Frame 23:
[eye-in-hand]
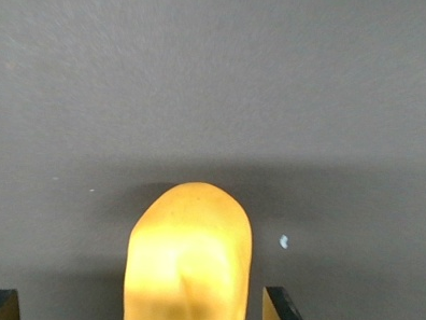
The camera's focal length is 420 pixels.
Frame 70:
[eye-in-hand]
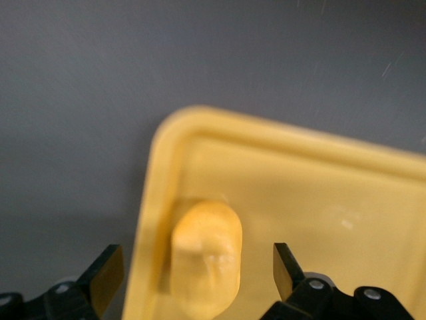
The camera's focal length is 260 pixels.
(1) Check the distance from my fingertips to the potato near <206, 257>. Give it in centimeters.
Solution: 1.9cm
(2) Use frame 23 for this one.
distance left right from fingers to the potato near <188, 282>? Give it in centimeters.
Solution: right by 1.8cm
